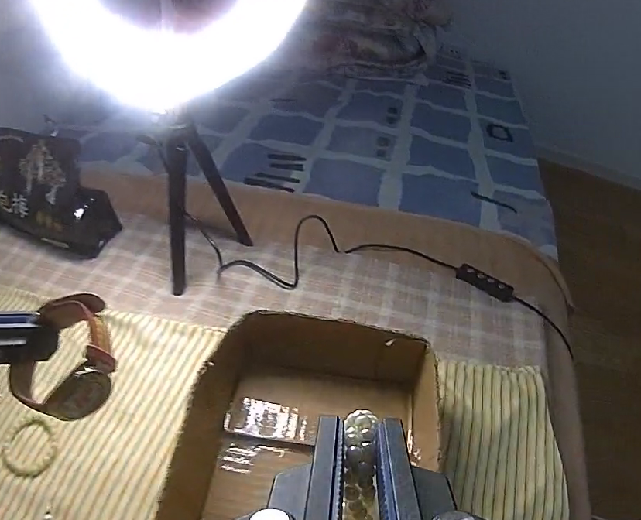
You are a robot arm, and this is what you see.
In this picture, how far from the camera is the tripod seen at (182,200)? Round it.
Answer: 19 in.
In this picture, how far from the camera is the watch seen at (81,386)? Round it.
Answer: 7 in.
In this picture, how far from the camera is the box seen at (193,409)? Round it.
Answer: 13 in.
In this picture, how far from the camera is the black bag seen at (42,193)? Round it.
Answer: 20 in.
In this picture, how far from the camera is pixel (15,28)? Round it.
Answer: 28 in.
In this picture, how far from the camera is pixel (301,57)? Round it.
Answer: 44 in.
